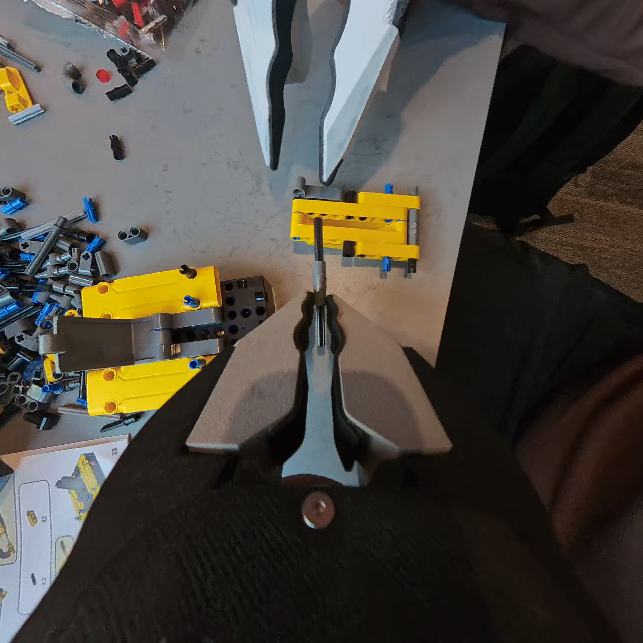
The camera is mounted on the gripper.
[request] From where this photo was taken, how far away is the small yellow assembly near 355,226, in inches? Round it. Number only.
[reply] 7
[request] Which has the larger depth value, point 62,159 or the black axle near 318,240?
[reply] point 62,159
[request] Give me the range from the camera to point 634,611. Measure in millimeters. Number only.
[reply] 147
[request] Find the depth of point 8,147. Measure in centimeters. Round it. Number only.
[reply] 19
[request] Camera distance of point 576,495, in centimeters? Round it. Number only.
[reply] 19
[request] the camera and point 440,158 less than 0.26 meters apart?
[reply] yes
